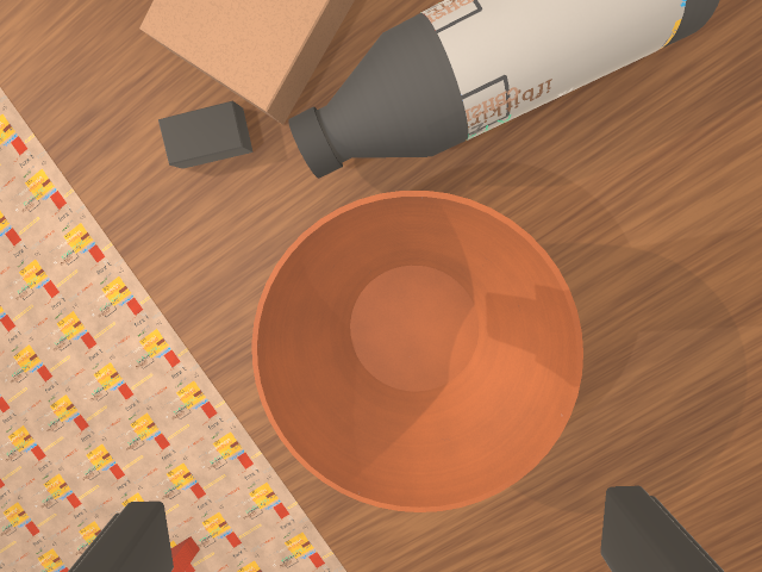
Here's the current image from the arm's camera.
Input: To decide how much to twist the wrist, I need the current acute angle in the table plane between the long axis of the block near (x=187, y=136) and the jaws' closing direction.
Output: 10°
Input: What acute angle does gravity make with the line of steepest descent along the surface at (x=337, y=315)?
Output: 37°
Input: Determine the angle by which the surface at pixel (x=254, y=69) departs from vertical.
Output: 90°
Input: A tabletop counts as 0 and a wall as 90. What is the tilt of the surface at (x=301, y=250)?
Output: 72°
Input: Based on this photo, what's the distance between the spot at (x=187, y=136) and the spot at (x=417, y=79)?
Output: 5 inches
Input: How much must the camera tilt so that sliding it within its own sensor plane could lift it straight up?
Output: 81°
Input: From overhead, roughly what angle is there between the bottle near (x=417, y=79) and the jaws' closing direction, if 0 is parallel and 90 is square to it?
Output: 22°
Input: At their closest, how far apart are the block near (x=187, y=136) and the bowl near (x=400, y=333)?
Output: 3 inches
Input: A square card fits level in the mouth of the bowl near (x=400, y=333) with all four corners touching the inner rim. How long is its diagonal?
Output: 5 inches
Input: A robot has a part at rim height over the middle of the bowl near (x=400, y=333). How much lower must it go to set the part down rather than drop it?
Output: 2 inches
